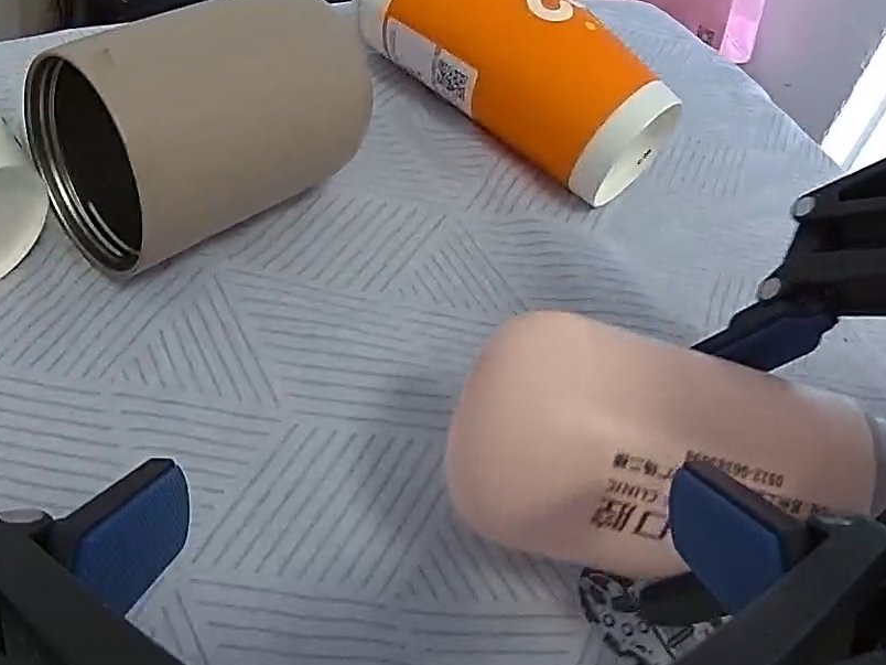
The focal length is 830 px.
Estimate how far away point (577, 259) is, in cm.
31.9
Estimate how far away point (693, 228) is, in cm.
35.8
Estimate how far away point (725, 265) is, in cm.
34.5
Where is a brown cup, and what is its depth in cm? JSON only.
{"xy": [175, 126], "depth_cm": 22.2}
